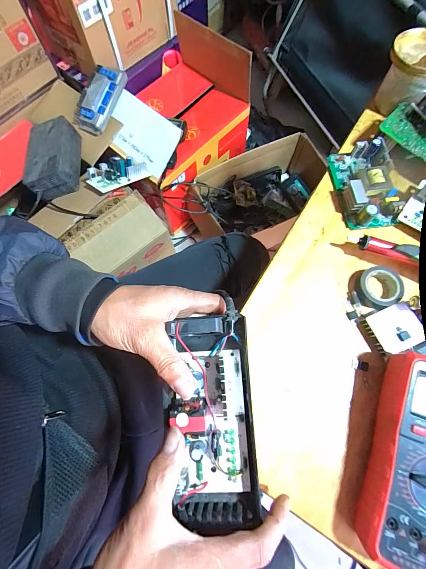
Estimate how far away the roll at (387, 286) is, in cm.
33.7
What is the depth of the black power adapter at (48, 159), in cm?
70.8
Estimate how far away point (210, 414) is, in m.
0.238
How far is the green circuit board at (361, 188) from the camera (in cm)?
37.8
